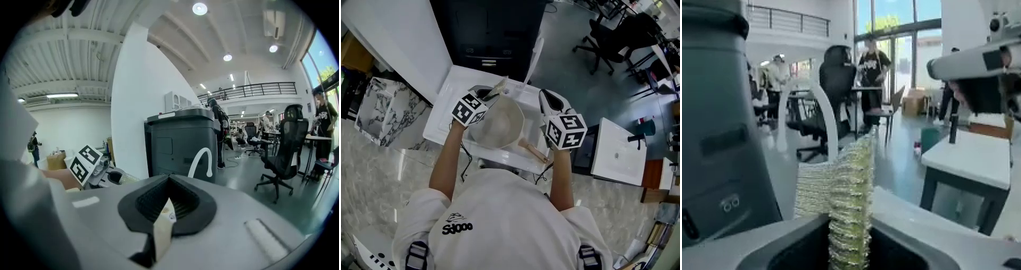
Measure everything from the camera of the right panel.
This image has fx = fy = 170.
pixel [864, 76] depth (from camera): 2.64 meters.
lens-to-pixel [957, 85] distance: 0.19 meters.
viewer distance to pixel [986, 124]: 1.45 meters.
